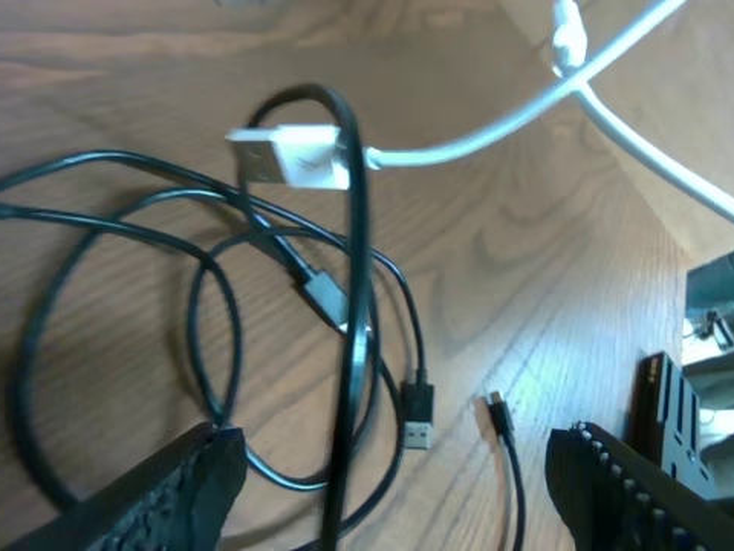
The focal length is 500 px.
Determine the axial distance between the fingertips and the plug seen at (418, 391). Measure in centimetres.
13.6
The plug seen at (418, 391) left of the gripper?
No
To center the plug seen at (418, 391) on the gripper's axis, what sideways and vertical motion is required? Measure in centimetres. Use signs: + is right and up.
(1.0, -9.6)
